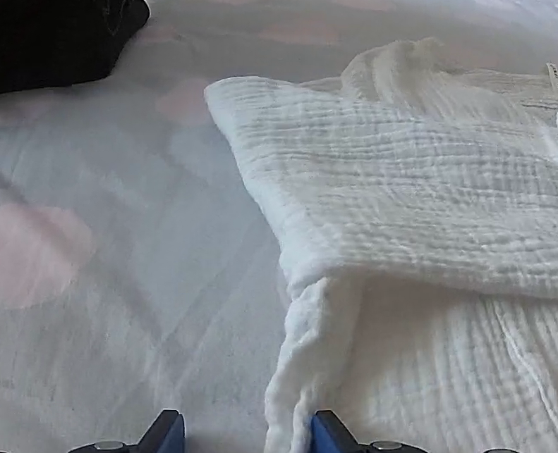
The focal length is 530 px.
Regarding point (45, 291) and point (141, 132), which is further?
point (141, 132)

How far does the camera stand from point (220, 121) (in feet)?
0.95

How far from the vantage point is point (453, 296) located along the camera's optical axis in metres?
0.20

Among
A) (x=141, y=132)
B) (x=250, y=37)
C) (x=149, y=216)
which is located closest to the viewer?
(x=149, y=216)

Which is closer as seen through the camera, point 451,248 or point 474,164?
point 451,248

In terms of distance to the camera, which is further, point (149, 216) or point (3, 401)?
point (149, 216)

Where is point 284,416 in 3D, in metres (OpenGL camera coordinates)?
(0.002, -0.059, -0.157)

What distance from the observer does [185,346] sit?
18.4 cm

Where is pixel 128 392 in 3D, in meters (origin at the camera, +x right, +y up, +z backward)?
(-0.051, -0.056, -0.167)

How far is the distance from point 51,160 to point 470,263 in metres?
0.24

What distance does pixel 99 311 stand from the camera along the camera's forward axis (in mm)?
197

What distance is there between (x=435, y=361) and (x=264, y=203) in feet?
0.34

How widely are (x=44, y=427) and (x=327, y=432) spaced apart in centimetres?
9.8

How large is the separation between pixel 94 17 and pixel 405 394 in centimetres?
35.8

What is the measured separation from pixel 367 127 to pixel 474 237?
0.09 meters

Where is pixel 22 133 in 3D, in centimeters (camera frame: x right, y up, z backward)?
(-17.3, 6.8, -32.7)

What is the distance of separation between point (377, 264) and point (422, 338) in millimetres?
32

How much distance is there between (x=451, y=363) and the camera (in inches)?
6.91

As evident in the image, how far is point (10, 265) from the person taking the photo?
21.8 centimetres

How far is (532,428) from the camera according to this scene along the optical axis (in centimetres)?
15.2

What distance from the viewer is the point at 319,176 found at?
0.813 ft

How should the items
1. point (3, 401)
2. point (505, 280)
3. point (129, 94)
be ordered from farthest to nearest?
1. point (129, 94)
2. point (505, 280)
3. point (3, 401)

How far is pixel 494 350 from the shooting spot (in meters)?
0.18
